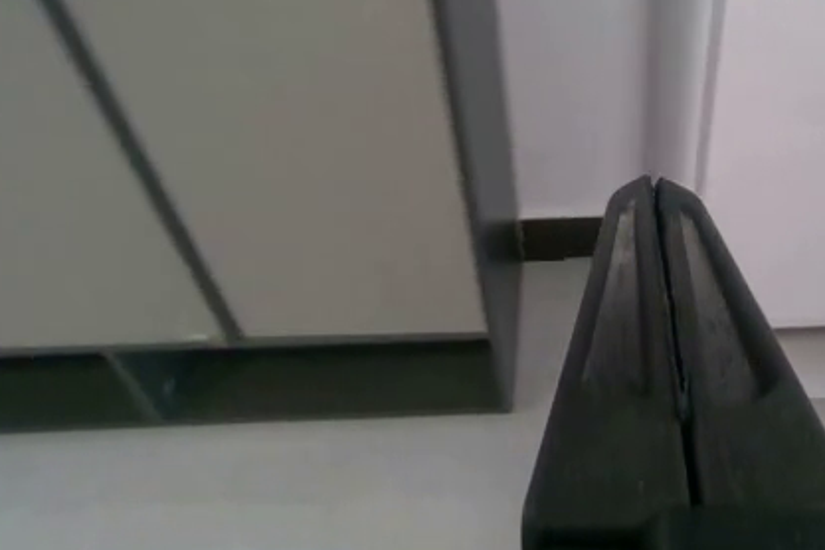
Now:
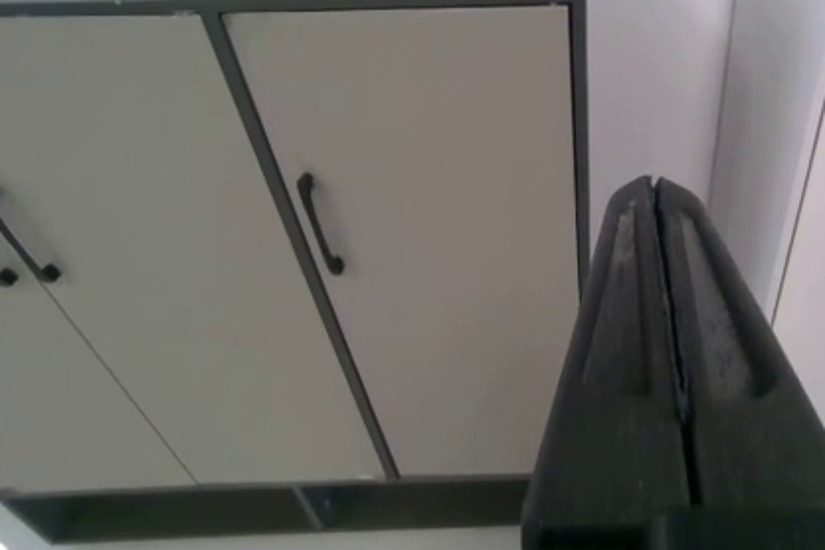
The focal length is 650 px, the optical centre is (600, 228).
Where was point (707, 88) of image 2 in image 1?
out of view
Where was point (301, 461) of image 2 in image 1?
[105, 311]
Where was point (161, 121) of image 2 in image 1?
out of view
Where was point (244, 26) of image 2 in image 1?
out of view
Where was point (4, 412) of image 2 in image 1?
out of view
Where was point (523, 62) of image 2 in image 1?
out of view
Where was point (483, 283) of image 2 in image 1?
out of view
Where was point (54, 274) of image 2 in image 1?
out of view
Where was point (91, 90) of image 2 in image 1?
out of view
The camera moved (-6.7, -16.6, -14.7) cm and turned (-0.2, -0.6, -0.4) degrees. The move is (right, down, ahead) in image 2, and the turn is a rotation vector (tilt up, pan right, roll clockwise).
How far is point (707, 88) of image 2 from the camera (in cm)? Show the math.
Match in image 1: out of view, so can't triangulate
Depth by eye ≈ 61.3 cm
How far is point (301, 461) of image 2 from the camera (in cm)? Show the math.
Match in image 1: (105, 311)
Lens distortion: small
Without the rotation = (105, 311) rotated by (0.2, 0.6, 0.4) degrees = (115, 305)
Disparity in x = 115 − 301 = -186 px
Pixels from centre = 115 − 600 = -485 px
Depth = (focal length × move right − pixels from centre × move ahead) / disparity = (650 × (-6.7) − (-485) × (-14.7)) / (-186) = (-4355 − 7129.5) / (-186) = -11484.5 / (-186) = 61.7 cm
